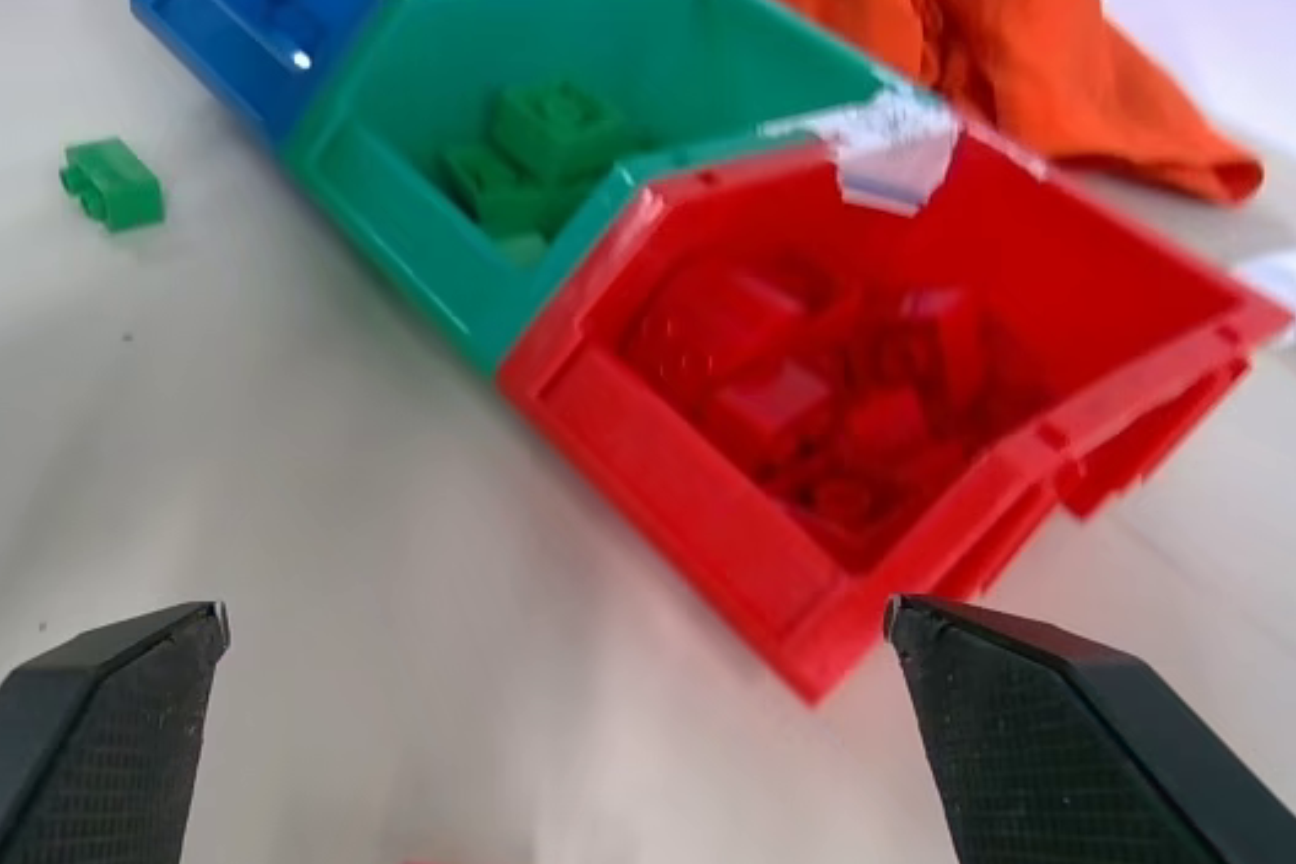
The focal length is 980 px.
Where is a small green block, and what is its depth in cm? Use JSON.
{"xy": [119, 195], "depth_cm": 31.5}
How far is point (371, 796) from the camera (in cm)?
21.6
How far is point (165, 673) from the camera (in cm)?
8.8
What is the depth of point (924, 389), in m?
0.286
